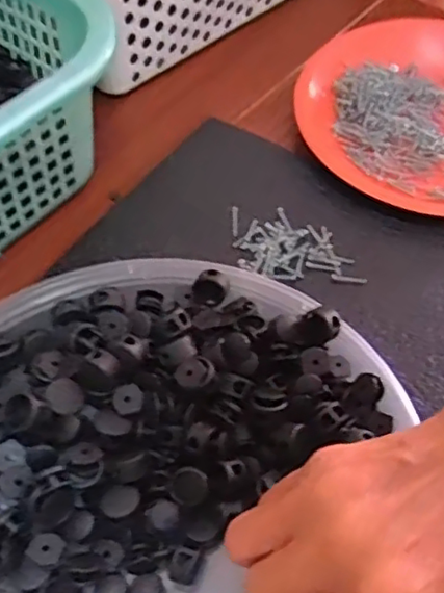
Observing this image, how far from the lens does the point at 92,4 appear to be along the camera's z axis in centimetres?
36.4

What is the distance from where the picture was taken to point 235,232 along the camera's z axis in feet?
1.27

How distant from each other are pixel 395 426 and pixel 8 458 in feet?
0.55

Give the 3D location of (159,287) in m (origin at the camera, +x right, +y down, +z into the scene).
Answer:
(-0.030, -0.004, 0.333)

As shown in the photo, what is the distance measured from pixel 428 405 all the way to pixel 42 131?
0.25 metres

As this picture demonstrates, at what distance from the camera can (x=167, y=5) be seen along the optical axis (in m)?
0.45

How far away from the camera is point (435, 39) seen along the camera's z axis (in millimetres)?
462

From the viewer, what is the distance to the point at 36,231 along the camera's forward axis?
41.1 centimetres

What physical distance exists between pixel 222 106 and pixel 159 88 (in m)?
0.06

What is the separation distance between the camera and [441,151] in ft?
1.37

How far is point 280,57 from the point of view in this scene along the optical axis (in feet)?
1.83

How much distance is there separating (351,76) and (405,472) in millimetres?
329

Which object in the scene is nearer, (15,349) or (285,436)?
(285,436)

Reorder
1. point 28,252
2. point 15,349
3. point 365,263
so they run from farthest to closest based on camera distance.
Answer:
point 28,252
point 365,263
point 15,349

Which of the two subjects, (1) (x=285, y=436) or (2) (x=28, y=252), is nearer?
(1) (x=285, y=436)

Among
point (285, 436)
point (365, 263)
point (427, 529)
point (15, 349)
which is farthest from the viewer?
point (365, 263)

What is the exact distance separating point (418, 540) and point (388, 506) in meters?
0.01

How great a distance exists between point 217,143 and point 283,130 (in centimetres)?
4.5

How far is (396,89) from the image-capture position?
1.467 ft

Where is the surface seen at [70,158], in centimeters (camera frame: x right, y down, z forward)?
(-8.5, -7.8, 38.9)

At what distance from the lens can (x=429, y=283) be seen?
0.36m

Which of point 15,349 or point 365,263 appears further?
point 365,263

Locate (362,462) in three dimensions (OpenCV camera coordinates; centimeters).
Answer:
(4.8, 5.6, 20.9)
